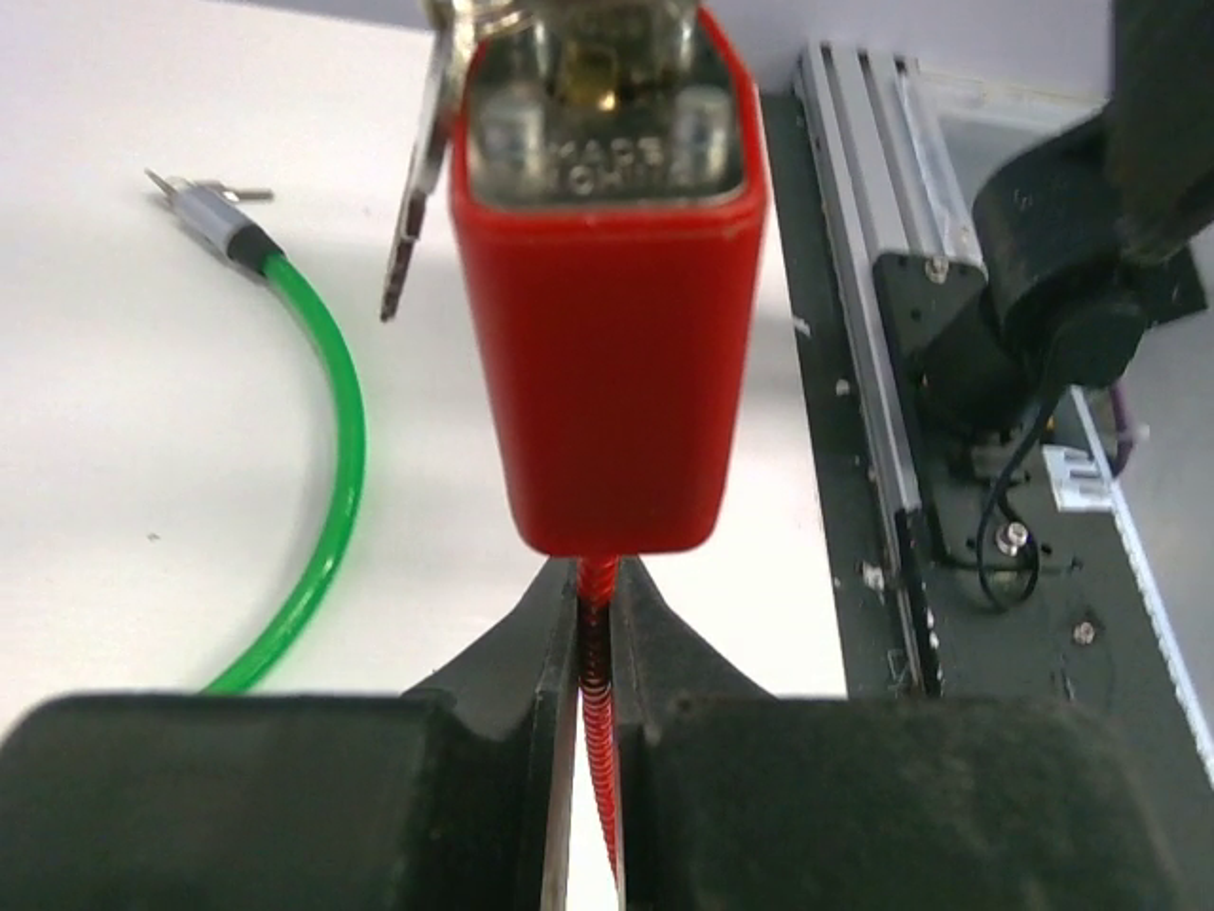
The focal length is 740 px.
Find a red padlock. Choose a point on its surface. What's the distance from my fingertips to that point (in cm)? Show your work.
Where the fingertips would meet: at (592, 559), depth ~ 14.9 cm
Red padlock: at (609, 198), depth ~ 6.0 cm
Forward = object depth - fingertip depth = 6.0 - 14.9 = -8.9 cm
Right of the fingertips ~ 0.4 cm
Down from the fingertips ~ -4.1 cm
Total distance = sqrt(forward**2 + right**2 + down**2) = sqrt((-8.9)**2 + 0.4**2 + (-4.1)**2) = 9.8 cm
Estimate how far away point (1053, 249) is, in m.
0.283
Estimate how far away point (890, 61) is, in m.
0.555
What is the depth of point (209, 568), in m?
0.295
